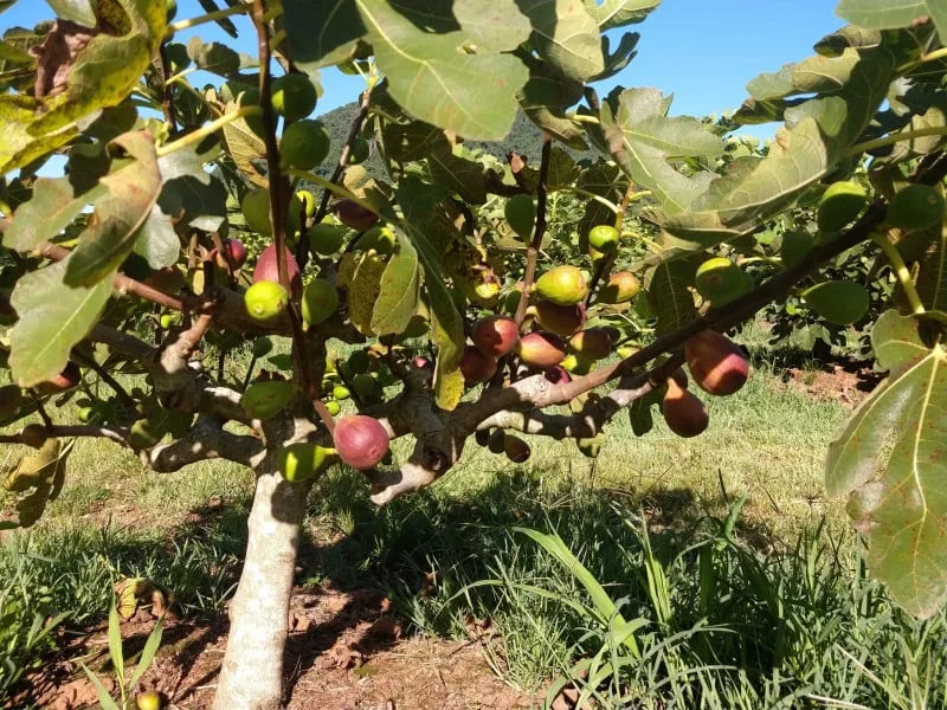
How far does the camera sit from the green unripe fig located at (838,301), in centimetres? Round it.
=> I'd say 84 centimetres.
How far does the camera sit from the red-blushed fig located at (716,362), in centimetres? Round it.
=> I'd say 92 centimetres.
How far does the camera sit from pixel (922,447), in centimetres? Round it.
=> I'd say 79 centimetres.
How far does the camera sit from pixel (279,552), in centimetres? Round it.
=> I'd say 121 centimetres.
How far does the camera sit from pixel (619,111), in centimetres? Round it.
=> I'd say 90 centimetres.
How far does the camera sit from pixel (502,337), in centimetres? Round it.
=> I'd say 100 centimetres.
